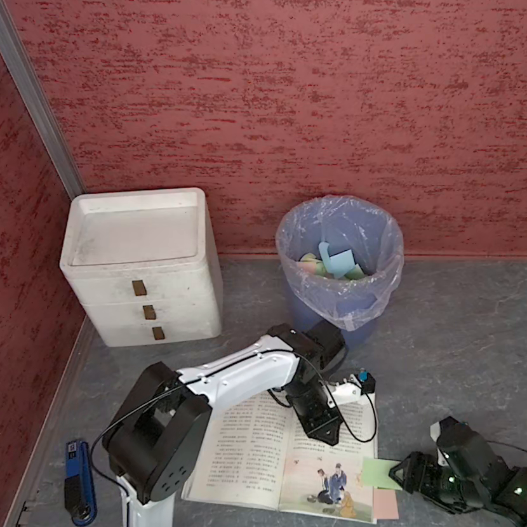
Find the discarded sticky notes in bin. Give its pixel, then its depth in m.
(340, 263), 1.031 m
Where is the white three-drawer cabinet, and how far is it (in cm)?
(145, 263), 87.9 cm
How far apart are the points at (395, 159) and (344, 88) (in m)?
0.21
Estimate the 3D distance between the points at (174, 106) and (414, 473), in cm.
83.6
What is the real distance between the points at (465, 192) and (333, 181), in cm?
32.2
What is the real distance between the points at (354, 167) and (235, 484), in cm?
71.2
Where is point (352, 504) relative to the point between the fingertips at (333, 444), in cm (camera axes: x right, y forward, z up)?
3.2, -2.1, -10.1
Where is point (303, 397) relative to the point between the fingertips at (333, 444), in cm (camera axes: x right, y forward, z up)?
-5.4, -9.5, 10.5
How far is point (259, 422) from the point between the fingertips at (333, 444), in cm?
15.5
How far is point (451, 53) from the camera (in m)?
0.86
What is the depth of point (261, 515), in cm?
82.8
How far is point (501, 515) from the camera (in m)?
0.61
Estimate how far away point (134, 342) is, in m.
1.03
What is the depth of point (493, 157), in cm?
103.2
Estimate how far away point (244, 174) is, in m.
1.06
